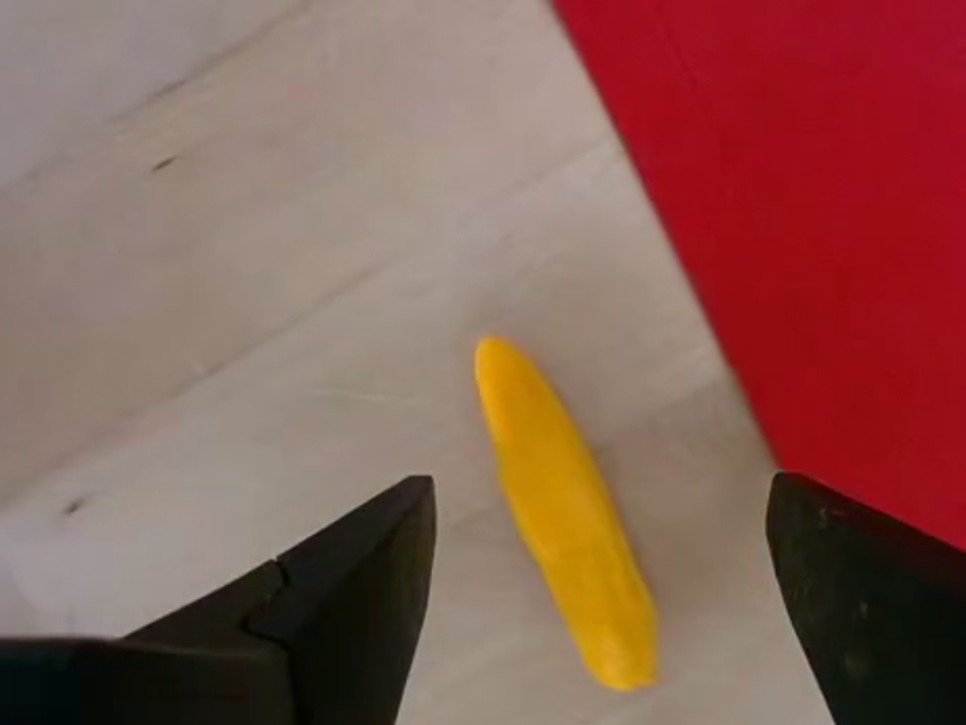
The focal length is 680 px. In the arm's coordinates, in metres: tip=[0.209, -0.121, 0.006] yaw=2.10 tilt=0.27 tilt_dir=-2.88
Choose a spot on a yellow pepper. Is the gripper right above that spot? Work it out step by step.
Yellow pepper: at (564, 510)
Spot straight below the gripper: (584, 503)
Error right in the picture ~ -0.003 m
Error up in the picture ~ -0.001 m
Picture right, in the arm's axes = (cos(yaw), sin(yaw)) = (cos(2.10), sin(2.10)) = (-0.505, 0.863)
Picture up, in the arm's axes = (-sin(yaw), cos(yaw)) = (-0.863, -0.505)
Move = error right * picture right + error up * picture up = -0.003 * (-0.505, 0.863) + (-0.001) * (-0.863, -0.505) = (0.002, -0.002) m
Target = tip + move = (0.209, -0.121) + (0.002, -0.002) = (0.211, -0.123) m
Distance to move = sqrt(0.002**2 + (-0.002)**2) = 0.003 m
Lined up (within 0.02 m)? 0.003 < 0.02, so yes
